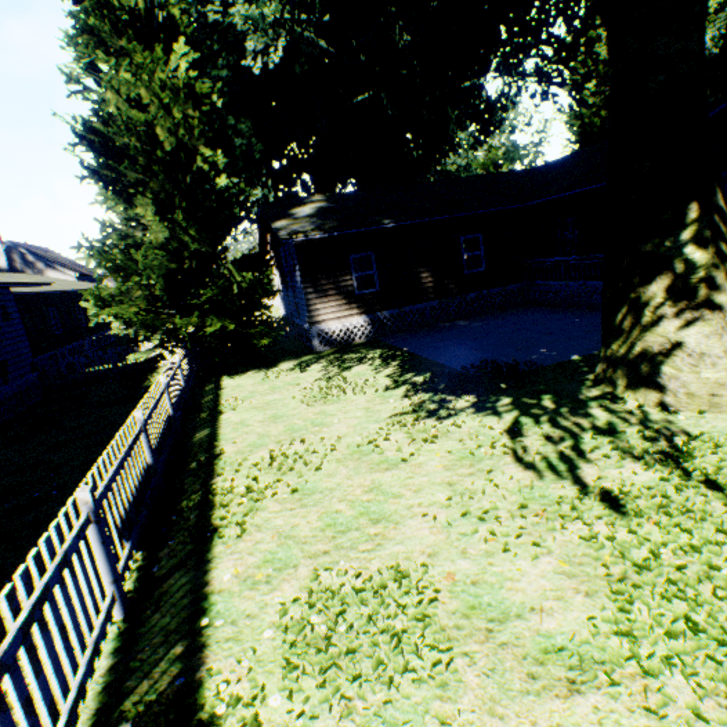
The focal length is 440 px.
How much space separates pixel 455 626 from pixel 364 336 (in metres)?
14.8

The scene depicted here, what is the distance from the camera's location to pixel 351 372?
13623 mm

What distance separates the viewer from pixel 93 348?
34.8 m

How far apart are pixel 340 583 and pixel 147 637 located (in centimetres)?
199

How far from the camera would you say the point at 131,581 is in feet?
17.9

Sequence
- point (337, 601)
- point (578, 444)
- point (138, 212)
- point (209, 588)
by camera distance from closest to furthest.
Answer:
point (337, 601), point (209, 588), point (578, 444), point (138, 212)

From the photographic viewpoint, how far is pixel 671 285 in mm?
7545

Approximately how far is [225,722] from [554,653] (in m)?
2.65

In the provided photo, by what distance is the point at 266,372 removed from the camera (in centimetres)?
1508

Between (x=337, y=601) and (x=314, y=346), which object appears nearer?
(x=337, y=601)

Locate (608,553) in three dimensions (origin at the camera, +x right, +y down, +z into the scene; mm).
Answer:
(2458, 1894, 4527)

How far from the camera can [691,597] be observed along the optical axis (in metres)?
3.87

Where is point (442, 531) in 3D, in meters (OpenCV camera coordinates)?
(0.95, 2.00, 5.39)

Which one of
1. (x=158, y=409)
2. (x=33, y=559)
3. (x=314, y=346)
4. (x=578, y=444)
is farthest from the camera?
(x=314, y=346)

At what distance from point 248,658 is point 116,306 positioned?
13519mm

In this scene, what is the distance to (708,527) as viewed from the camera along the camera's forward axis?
4.71 metres

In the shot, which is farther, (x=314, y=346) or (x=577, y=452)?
(x=314, y=346)

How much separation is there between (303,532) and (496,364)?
24.8ft

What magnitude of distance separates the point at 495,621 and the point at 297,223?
1575 cm

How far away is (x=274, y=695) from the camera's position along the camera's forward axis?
3643mm

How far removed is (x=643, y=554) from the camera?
14.7 feet

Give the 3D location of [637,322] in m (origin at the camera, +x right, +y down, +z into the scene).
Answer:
(4.96, -0.75, 7.99)

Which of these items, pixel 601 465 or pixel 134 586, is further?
pixel 601 465
